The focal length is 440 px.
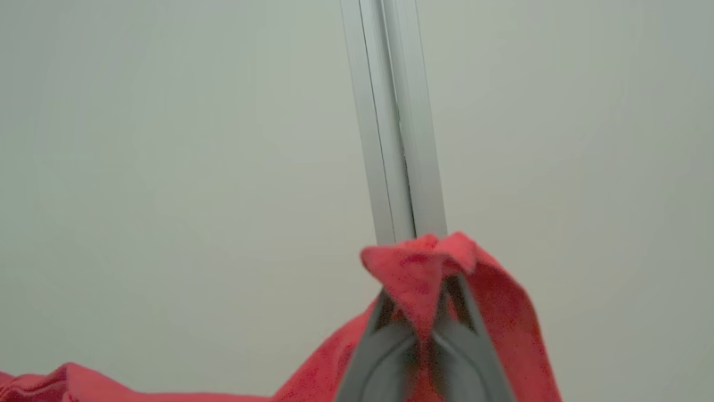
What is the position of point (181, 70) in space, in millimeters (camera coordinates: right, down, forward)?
(-183, -136, 506)

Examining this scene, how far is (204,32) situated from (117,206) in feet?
0.706

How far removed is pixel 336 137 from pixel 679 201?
1.015ft

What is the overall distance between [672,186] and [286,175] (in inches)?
13.86

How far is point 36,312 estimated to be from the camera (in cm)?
58.7

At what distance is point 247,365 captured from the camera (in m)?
0.474

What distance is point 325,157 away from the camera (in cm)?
44.1

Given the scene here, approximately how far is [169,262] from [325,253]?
0.610ft

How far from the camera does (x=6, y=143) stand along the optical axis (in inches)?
23.54

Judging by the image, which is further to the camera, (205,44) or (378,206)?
(205,44)

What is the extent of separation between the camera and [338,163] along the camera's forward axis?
17.17 inches

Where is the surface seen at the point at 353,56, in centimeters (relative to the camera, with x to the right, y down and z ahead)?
(-0.2, -13.7, 43.6)

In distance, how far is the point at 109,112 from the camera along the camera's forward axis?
1.772 feet

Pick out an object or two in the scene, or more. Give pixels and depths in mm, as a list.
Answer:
- wall post (387, 86): 423 mm

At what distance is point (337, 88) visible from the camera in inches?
17.34

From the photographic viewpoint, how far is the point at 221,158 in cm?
48.4

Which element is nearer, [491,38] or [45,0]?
[491,38]

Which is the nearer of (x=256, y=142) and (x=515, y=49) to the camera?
(x=515, y=49)
